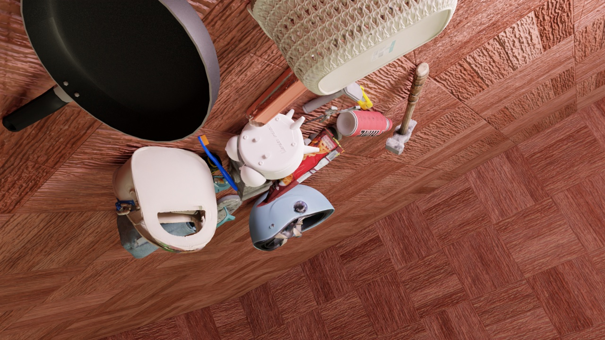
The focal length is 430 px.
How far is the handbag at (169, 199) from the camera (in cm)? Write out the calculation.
Edge pixels: (165, 147), (165, 250)
Real size across the view ≈ 19.4 cm
Size in the image = 250 − 147 = 103 px
Distance from the camera = focal length × real size / size in the image = 430 × 19.4 / 103 = 81.0 cm
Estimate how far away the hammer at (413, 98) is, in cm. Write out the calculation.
Edge pixels: (428, 66), (392, 152)
Real size across the view ≈ 23.4 cm
Size in the image = √((428 − 392)² + (152 − 66)²) = 93 px
Distance from the camera = focal length × real size / size in the image = 430 × 23.4 / 93 = 108.2 cm
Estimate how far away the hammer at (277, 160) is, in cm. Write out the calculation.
Edge pixels: (240, 195), (337, 134)
Real size across the view ≈ 26.7 cm
Size in the image = √((337 − 240)² + (195 − 134)²) = 115 px
Distance from the camera = focal length × real size / size in the image = 430 × 26.7 / 115 = 99.8 cm
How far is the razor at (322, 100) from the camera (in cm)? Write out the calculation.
Edge pixels: (305, 112), (360, 89)
Real size across the view ≈ 12.2 cm
Size in the image = √((360 − 305)² + (112 − 89)²) = 60 px
Distance from the camera = focal length × real size / size in the image = 430 × 12.2 / 60 = 87.4 cm
